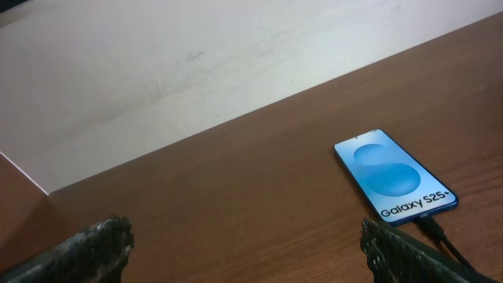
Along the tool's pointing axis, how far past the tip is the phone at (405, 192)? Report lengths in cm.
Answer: The approach depth from the fingertips to the phone at (405, 192) is about 15.3 cm.
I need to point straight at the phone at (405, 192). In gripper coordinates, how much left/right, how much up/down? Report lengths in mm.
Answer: Aligning the claw with the phone at (405, 192) in the gripper frame takes 168 mm right and 99 mm down.
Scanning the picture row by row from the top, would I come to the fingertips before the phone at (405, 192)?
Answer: No.
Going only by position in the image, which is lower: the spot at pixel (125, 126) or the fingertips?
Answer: The fingertips are lower in the image.
